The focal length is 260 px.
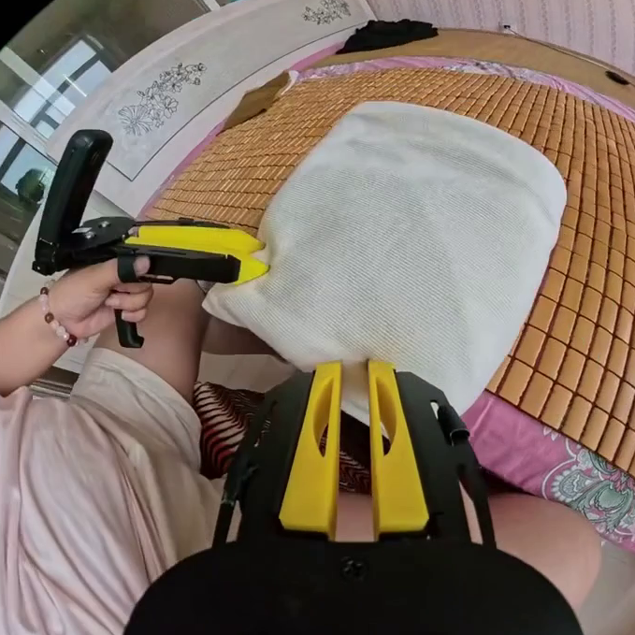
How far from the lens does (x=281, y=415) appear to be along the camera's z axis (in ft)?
0.285

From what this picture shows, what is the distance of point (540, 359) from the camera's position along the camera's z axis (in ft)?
0.654

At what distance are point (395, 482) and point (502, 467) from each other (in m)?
0.230

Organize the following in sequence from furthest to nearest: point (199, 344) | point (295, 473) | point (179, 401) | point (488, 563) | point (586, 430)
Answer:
point (199, 344)
point (179, 401)
point (586, 430)
point (295, 473)
point (488, 563)

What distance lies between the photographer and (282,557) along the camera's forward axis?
4.0 cm

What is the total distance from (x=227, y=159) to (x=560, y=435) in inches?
37.55

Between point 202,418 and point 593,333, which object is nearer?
point 593,333

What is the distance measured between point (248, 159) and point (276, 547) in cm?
78.5

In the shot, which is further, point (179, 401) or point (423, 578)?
point (179, 401)

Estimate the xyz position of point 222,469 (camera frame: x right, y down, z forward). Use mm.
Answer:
(-138, 199, 311)

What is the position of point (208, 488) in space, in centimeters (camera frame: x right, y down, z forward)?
(-12.6, 17.7, 23.5)

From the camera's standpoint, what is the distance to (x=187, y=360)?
42.4 centimetres

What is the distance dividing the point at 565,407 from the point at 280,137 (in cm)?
80.6

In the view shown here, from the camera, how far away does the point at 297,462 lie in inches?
2.71

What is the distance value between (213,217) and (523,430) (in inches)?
26.05

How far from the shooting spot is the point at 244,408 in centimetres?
40.8

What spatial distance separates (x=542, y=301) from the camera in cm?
22.0

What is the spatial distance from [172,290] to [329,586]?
1.677 ft

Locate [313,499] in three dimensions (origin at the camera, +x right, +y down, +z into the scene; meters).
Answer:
(-0.002, 0.046, 0.058)

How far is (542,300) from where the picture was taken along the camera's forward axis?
0.722ft

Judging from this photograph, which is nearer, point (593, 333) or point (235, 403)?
point (593, 333)

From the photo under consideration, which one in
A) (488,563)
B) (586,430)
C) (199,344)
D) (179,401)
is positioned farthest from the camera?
(199,344)

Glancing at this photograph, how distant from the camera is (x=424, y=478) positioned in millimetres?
59
